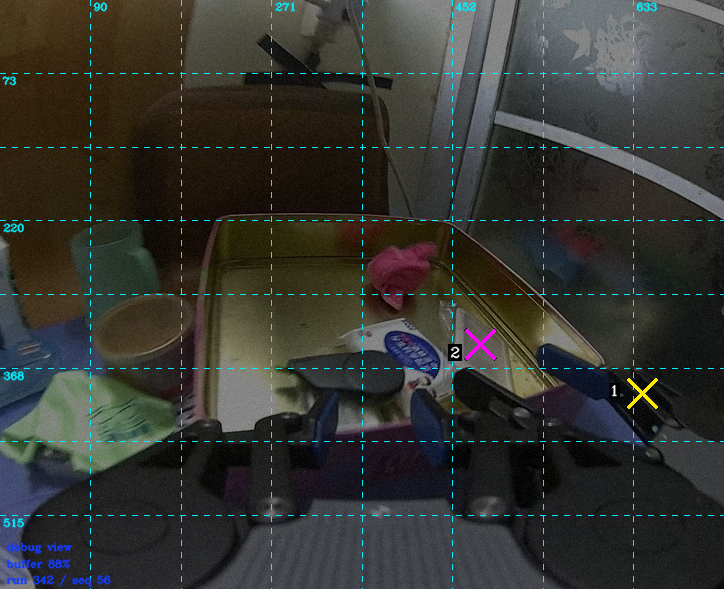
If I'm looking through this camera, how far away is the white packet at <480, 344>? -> Approx. 0.306 metres.
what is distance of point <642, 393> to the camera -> Approx. 0.147 metres.
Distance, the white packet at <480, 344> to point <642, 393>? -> Approx. 0.165 metres.
